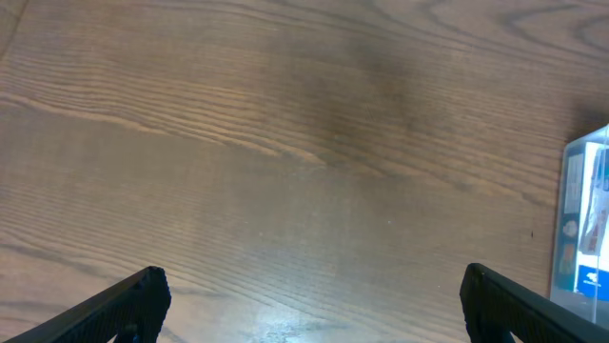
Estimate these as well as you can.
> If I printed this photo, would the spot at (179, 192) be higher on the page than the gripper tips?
yes
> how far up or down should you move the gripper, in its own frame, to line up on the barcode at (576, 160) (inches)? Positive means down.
+3
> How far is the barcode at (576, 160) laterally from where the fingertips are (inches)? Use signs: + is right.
+12
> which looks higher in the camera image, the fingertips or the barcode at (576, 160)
the barcode at (576, 160)
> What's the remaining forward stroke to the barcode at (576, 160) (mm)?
259
